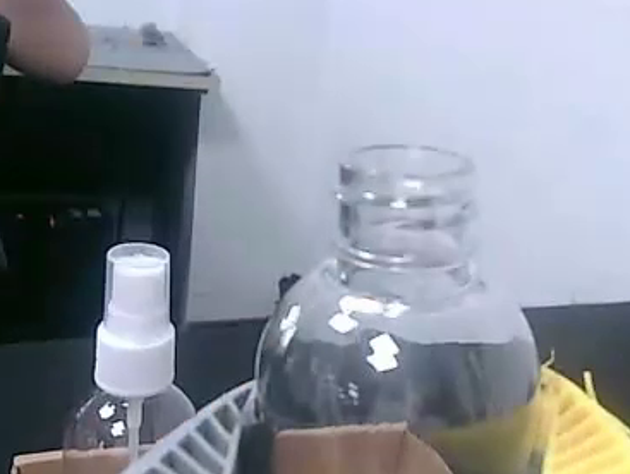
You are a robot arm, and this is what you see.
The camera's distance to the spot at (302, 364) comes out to 0.107 metres.
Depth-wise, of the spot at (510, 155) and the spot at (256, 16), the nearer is the spot at (510, 155).
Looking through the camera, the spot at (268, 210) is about 1.912 metres away.
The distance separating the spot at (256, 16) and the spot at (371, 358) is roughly 1.762 metres.
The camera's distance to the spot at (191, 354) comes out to 0.484 metres.
